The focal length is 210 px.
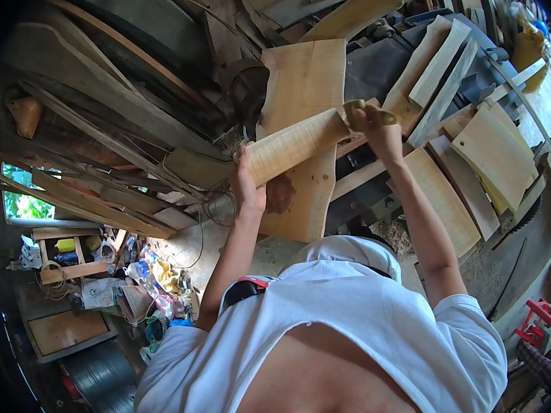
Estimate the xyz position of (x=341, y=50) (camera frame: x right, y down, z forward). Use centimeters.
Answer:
(19.3, -47.0, 48.6)

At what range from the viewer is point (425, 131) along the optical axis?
39.7 cm

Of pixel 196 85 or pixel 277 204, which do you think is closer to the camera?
pixel 277 204

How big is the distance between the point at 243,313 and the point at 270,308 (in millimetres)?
32

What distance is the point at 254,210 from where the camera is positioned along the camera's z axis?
376 millimetres

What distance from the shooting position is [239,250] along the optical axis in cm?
36.4

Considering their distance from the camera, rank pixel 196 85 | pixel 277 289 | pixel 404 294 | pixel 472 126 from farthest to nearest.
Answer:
pixel 196 85 → pixel 472 126 → pixel 277 289 → pixel 404 294

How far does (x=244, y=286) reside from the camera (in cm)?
23.2

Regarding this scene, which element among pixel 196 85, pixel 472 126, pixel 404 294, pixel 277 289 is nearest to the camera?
pixel 404 294

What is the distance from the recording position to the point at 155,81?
1.010 m

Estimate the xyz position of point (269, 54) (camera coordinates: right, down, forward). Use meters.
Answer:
(-0.026, -0.509, 0.577)

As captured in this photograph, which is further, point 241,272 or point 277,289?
point 241,272

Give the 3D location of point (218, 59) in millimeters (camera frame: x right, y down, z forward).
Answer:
(-339, -843, 972)

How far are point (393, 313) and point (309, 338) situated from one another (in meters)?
0.084

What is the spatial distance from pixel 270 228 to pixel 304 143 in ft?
0.750

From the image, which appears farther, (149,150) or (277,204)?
(149,150)

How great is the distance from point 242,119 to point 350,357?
3.092 feet

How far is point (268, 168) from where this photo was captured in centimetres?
40.4

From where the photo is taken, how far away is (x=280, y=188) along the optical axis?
52.4 centimetres

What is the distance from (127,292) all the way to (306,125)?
229.4cm

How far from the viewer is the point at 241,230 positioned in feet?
1.202

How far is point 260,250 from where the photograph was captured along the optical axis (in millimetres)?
1443

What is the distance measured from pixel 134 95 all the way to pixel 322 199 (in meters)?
1.009
